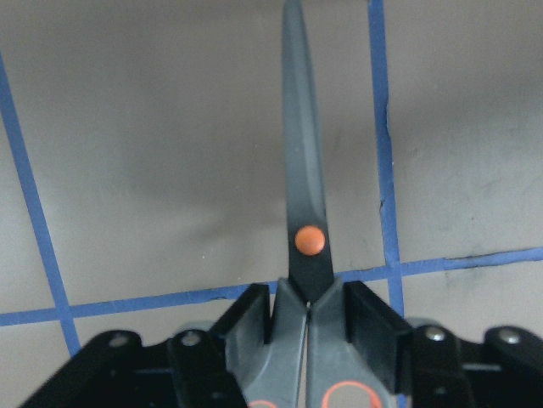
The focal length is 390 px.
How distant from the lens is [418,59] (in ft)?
0.843

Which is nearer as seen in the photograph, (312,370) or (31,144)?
(312,370)

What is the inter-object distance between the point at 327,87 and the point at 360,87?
2.1cm

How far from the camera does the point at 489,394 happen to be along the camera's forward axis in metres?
0.100

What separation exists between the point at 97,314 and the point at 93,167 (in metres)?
0.107

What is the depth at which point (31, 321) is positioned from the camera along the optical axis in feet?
0.939

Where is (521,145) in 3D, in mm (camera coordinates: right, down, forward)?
(169, -39, 268)

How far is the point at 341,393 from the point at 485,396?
48 mm

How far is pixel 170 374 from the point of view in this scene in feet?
0.330

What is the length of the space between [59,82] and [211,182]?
0.117 m

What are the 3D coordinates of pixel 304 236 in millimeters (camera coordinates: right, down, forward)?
(10, 12, 142)

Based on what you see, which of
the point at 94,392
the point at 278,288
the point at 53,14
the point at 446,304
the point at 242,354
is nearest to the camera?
the point at 94,392

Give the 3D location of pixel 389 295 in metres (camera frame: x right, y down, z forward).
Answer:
(0.083, 0.067, 0.285)

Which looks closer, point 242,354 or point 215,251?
point 242,354

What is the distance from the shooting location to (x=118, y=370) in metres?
0.096

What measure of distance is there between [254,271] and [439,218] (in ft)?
0.445

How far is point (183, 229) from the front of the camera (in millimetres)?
276

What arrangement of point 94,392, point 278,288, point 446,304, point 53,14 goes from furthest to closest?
point 446,304, point 53,14, point 278,288, point 94,392

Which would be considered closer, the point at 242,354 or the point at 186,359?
the point at 186,359

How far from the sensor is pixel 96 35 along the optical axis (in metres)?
0.251

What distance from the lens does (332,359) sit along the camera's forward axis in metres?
0.136

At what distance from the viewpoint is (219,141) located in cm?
26.4

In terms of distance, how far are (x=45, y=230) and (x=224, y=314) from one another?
8.42 inches
